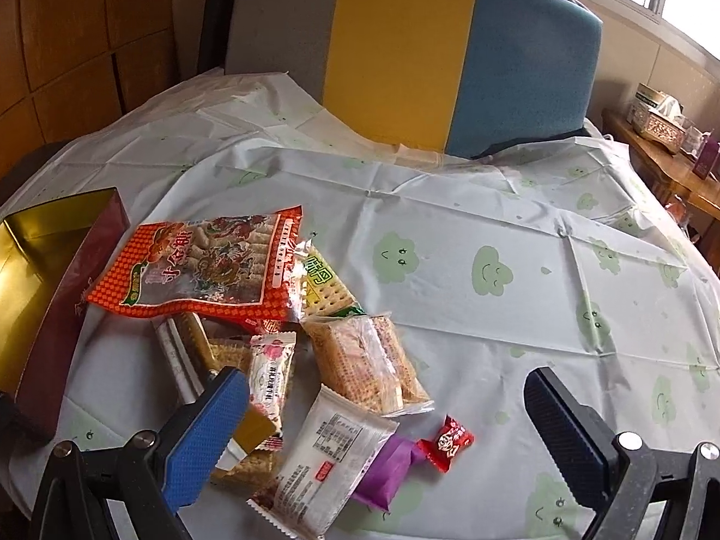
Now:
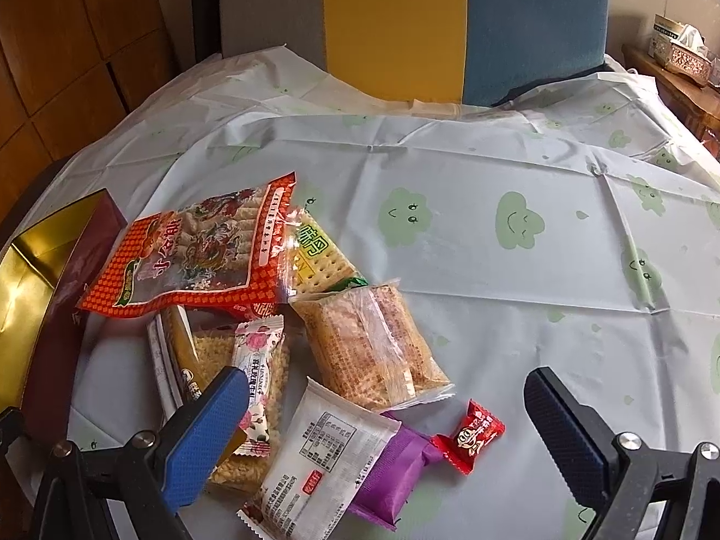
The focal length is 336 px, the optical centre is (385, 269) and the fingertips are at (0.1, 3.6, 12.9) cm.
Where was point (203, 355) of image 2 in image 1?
[217, 360]
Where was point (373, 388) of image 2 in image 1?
[371, 398]
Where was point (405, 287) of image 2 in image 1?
[395, 319]
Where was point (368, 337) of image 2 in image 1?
[368, 356]
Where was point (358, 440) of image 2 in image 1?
[364, 436]
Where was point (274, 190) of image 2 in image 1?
[284, 221]
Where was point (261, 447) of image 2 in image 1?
[274, 442]
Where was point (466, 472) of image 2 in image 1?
[444, 471]
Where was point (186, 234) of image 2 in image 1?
[197, 247]
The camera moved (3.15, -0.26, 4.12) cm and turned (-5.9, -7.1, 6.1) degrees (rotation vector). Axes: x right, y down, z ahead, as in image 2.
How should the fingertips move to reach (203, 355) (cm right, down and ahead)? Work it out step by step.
Match in image 1: (217, 360)
Lens distortion: too large to triangulate
Estimated depth ≈ 18.7 cm
Right of the camera ≈ -11.6 cm
Down from the camera ≈ 5.5 cm
From the fingertips = (right, down, depth) - fingertips = (-11.6, 5.5, 18.7) - (0.1, 3.6, 12.9) = (-11.7, 1.9, 5.8) cm
If I closed now, would that point be between the fingertips? no
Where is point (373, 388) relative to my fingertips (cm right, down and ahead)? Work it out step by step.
Match in image 1: (371, 398)
Lens distortion: small
Without the rotation = (371, 398) rotated by (5.9, 7.1, -6.1) degrees = (424, 359)
Parallax in x = 424 - 373 = 51 px
Pixels from centre = 424 - 385 = 39 px
Depth = (focal length × move right - pixels from centre × move ahead) / parallax = (336 × 3.15 - 39 × 4.12) / 51 = (1058.4 - 160.68) / 51 = 897.72 / 51 = 17.6 cm
Right of the camera ≈ -0.7 cm
Down from the camera ≈ 6.5 cm
From the fingertips = (right, down, depth) - fingertips = (-0.7, 6.5, 17.6) - (0.1, 3.6, 12.9) = (-0.8, 2.9, 4.7) cm
If I closed now, would that point be between the fingertips? no
